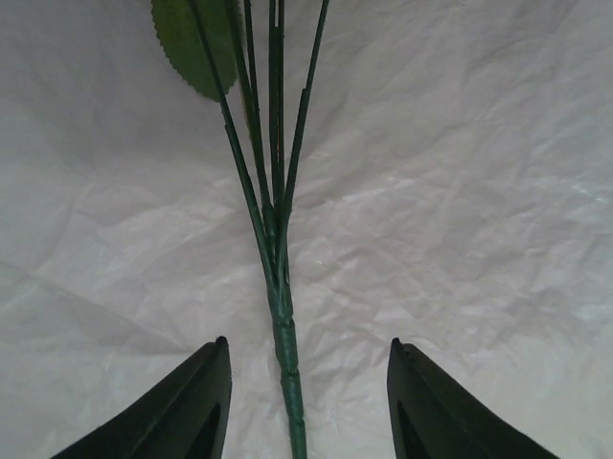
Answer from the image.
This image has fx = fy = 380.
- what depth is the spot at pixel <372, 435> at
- ~0.173 m.
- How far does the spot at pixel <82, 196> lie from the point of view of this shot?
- ~0.145 m.
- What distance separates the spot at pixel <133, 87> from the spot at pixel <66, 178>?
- ~0.044 m.
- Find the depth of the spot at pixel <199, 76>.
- ~0.138 m.
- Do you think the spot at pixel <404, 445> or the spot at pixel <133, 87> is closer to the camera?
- The spot at pixel <404, 445>.
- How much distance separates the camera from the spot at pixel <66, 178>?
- ~0.143 m.
